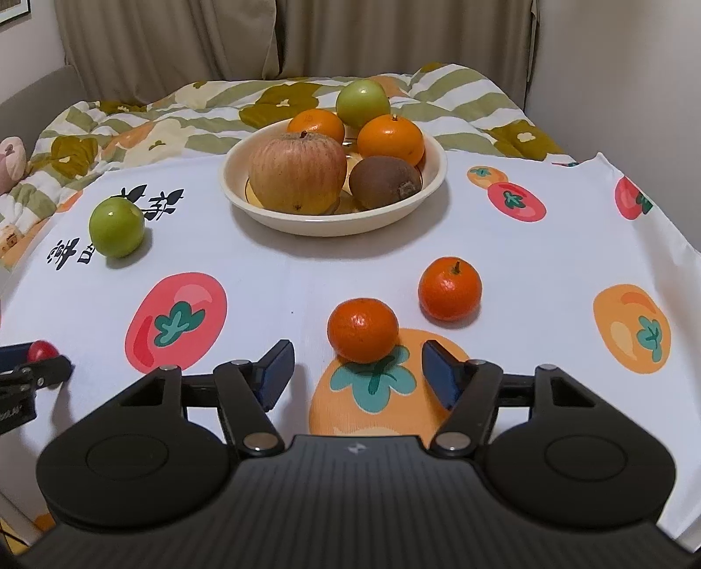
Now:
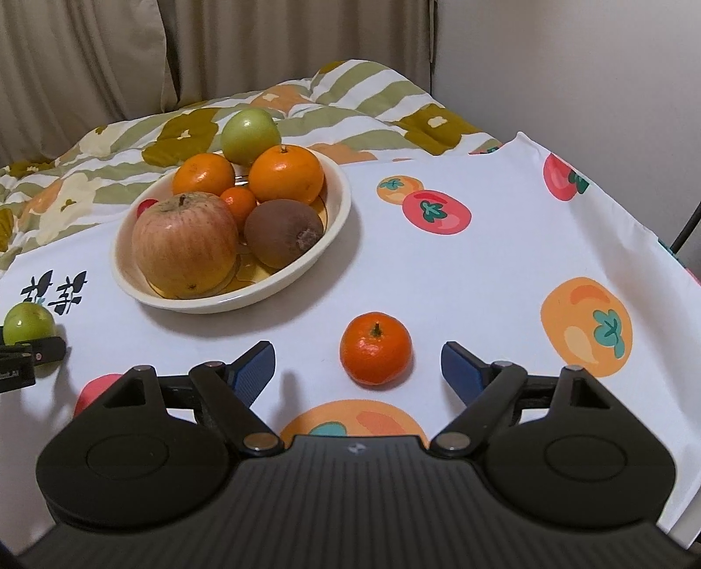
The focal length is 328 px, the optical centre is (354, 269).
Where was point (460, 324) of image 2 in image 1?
[523, 294]
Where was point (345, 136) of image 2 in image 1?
[438, 133]
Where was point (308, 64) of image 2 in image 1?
[409, 62]
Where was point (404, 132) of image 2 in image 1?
[494, 141]
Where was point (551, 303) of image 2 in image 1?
[603, 298]
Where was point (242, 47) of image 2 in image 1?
[349, 33]
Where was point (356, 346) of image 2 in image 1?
[436, 279]
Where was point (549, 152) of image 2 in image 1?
[622, 175]
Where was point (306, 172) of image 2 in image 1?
[411, 140]
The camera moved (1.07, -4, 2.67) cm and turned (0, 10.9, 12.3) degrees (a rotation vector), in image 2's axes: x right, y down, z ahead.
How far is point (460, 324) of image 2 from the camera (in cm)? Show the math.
Match in image 1: (523, 294)
Lens distortion: too large to triangulate
Depth ≈ 19.8 cm
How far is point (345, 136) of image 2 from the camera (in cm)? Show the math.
Match in image 1: (438, 133)
Lens distortion: too large to triangulate
Depth ≈ 70.6 cm
